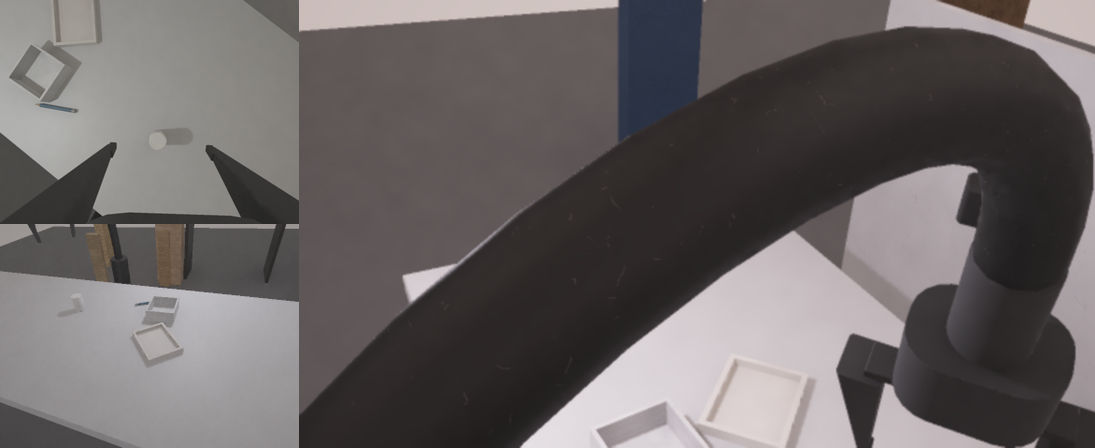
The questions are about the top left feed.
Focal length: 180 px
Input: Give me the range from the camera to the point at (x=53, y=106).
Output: 408 mm
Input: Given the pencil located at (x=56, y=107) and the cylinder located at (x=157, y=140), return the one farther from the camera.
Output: The pencil
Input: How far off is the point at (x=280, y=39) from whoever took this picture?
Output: 405 mm
